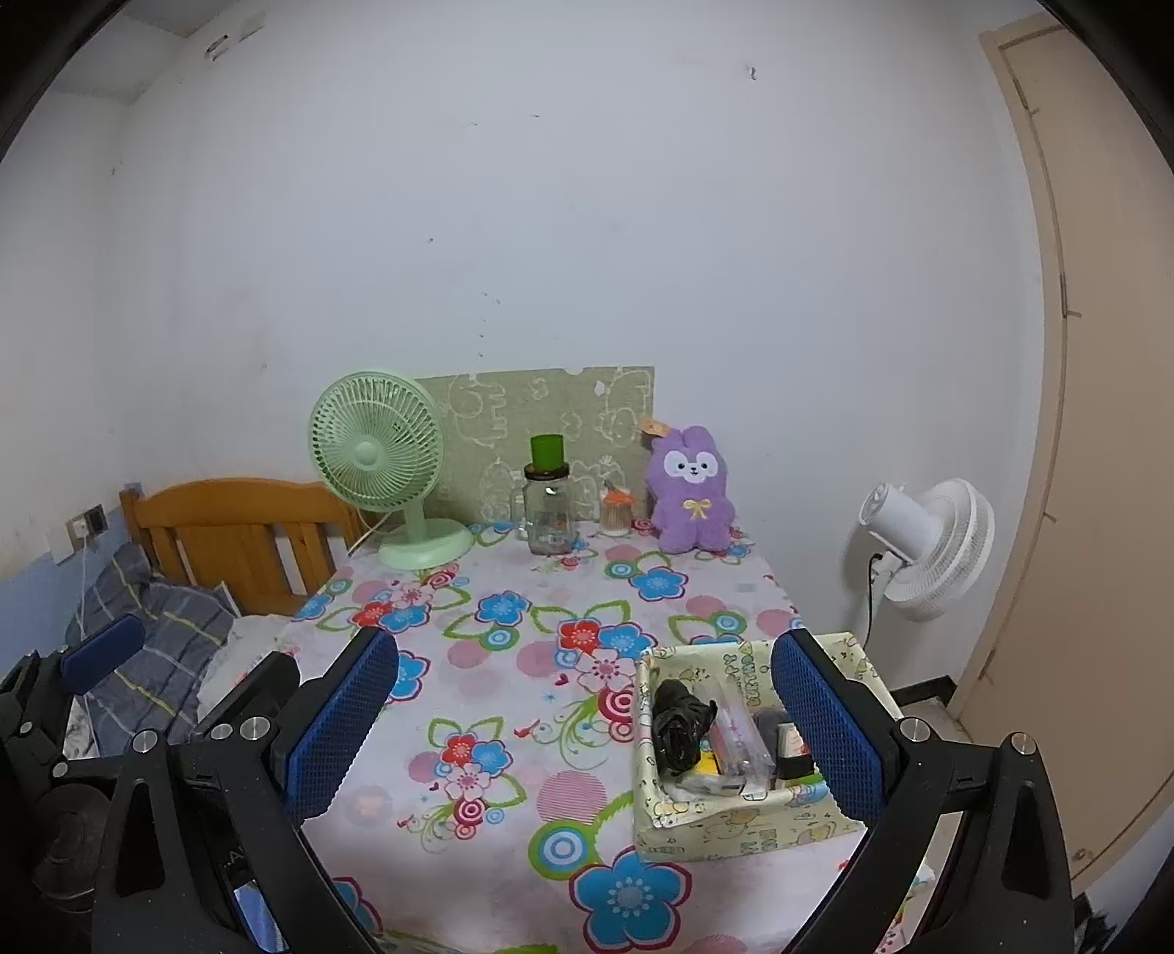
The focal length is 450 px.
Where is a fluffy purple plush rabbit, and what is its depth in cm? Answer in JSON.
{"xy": [690, 490], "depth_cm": 70.7}
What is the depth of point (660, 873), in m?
0.243
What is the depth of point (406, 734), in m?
0.379
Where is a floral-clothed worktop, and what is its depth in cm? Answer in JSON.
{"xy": [513, 660], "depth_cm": 48.9}
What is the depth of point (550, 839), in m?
0.278
